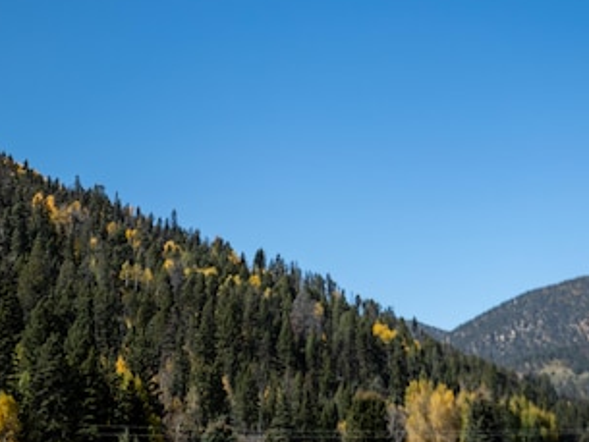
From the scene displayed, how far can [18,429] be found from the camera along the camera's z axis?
69.0 metres

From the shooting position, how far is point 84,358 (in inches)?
3125

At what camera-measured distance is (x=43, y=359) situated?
73258 mm

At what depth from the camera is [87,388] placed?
246 ft

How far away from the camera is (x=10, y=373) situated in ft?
274

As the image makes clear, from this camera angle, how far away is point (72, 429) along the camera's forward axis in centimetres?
7199

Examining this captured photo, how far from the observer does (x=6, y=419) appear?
68.4 meters

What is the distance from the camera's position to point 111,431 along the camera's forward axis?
251 feet
